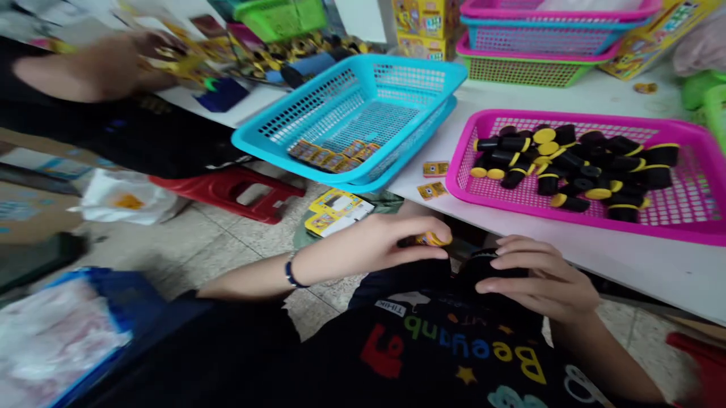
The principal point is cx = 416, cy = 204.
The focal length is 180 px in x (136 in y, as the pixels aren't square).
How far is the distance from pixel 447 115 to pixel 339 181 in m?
0.290

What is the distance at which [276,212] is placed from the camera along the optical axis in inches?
49.96

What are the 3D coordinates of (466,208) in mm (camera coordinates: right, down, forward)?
(94, 11, 336)

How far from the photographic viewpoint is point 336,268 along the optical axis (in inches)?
6.30

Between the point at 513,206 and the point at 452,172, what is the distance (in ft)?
0.347

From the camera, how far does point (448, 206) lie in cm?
34.2

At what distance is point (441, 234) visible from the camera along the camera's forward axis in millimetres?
177

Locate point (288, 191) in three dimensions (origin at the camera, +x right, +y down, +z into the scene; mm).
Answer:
(-881, -121, 1250)

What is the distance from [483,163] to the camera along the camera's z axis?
13.88 inches

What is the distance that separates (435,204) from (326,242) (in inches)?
8.63

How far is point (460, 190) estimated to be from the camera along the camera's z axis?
0.262m

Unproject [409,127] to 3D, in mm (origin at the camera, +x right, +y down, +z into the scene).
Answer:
(-8, -136, 242)

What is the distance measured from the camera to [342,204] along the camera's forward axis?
85.1 centimetres

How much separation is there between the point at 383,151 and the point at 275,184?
4.161 feet

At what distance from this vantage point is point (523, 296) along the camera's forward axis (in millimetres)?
176

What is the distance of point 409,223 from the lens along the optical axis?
0.524 ft

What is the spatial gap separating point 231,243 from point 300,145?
58.45 inches
